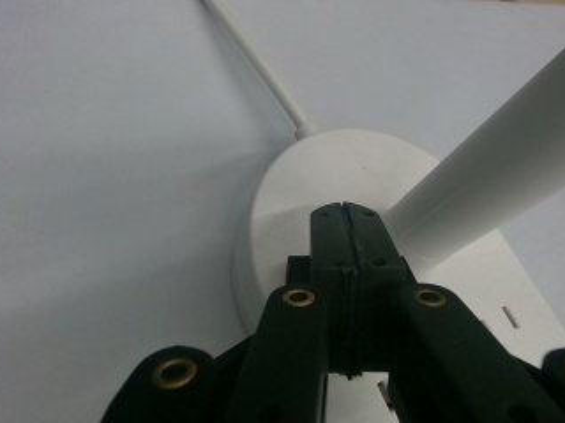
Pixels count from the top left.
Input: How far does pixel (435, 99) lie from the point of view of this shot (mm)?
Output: 223 mm
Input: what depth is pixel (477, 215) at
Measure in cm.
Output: 8.9 cm
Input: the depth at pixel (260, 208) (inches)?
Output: 4.7 in
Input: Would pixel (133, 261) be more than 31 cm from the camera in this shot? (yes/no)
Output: no
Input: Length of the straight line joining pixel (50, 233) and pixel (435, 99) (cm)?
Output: 20.5 cm
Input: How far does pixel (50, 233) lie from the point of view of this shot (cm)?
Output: 12.8 cm
